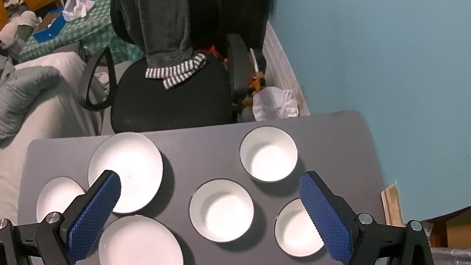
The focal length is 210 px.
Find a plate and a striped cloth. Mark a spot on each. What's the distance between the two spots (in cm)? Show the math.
Plate: pixel (139, 253), depth ≈ 33.0 cm
Striped cloth: pixel (174, 76), depth ≈ 81.9 cm
Offset in the image plane ≈ 42.0 cm
Depth offset = 81.9 - 33.0 = 48.9 cm
Distance = sqrt(offset in the image plane^2 + depth offset^2) = sqrt(42.0^2 + 48.9^2) = 64.5 cm
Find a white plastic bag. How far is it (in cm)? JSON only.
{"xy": [76, 7], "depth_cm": 127.5}
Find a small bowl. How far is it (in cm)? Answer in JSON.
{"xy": [222, 206], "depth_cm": 37.4}
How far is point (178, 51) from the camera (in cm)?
84.3
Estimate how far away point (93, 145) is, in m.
0.450
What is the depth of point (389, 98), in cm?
36.0
